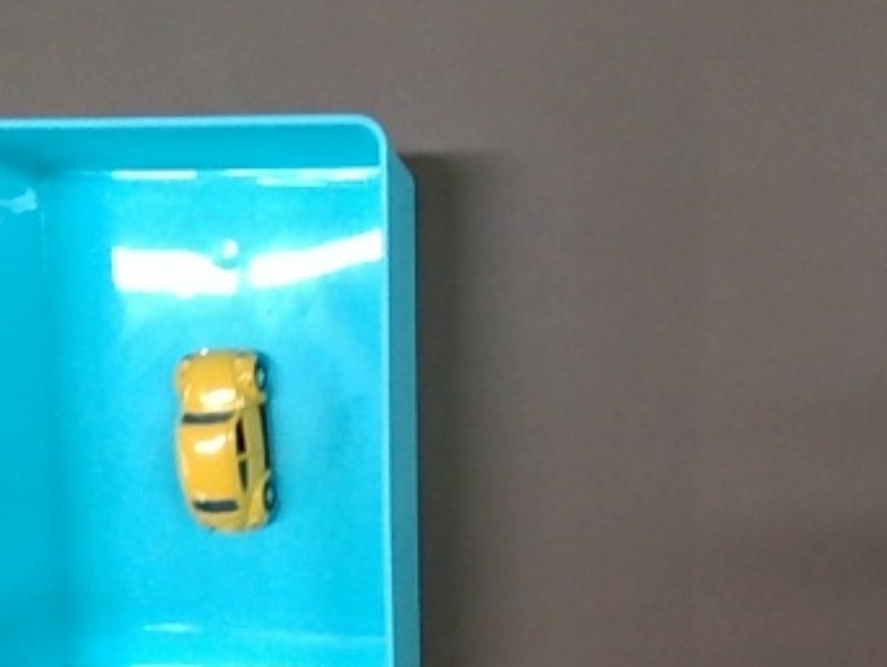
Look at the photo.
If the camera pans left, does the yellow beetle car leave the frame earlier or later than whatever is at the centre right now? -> Later.
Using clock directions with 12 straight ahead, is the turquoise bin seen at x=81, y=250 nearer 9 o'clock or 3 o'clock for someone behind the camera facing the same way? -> 9 o'clock.
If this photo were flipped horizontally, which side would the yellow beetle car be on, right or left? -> Right.
